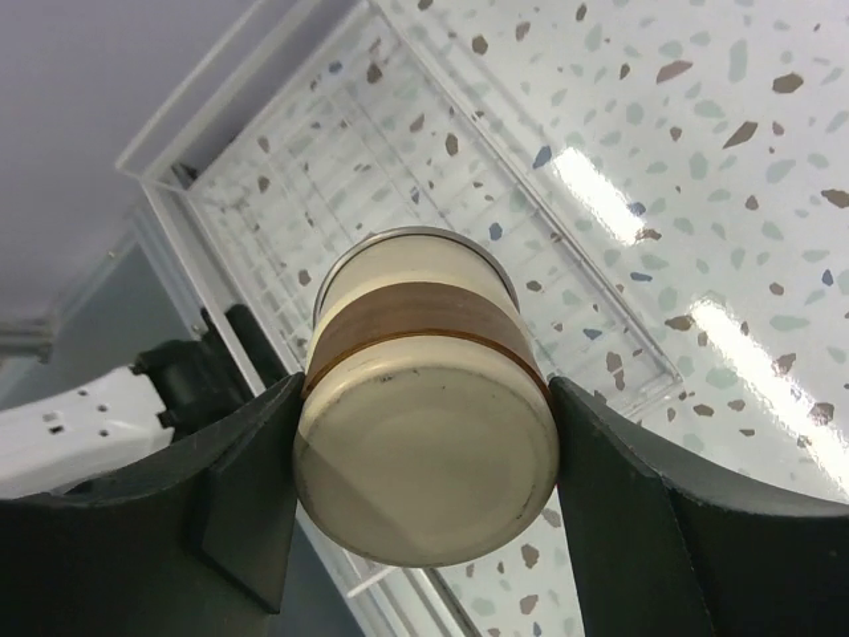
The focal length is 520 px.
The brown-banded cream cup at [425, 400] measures 58mm across.
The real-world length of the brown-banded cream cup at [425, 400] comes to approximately 105mm.
